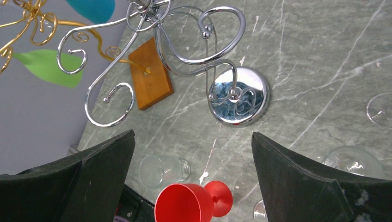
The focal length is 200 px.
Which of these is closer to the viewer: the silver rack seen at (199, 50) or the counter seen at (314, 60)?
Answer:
It looks like the counter is nearer.
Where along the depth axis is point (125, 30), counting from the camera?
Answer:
29.8 inches, roughly.
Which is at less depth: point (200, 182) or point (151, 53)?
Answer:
Closer: point (200, 182)
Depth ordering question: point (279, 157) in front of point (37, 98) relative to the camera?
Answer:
Yes.
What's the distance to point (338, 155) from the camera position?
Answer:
Roughly 13.9 inches from the viewpoint.
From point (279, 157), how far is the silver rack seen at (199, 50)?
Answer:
Estimated: 20.1 inches.
